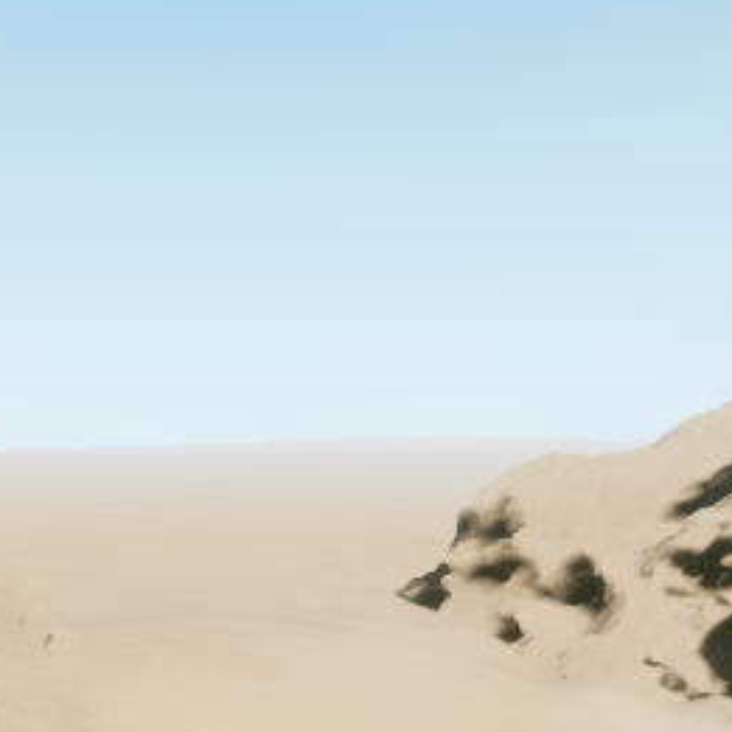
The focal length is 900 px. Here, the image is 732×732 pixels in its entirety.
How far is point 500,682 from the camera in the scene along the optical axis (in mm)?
56002

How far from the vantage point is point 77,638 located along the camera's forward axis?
4422 centimetres

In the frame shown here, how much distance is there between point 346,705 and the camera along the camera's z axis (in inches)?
1666

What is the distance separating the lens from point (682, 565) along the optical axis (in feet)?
225

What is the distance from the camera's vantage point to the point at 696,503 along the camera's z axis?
80279 mm

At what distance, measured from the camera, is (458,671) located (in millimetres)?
55635

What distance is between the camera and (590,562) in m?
75.7

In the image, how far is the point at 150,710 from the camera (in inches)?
1452

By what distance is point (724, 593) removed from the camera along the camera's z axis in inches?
2546

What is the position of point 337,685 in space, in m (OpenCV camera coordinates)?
(-1.45, 16.88, 44.88)
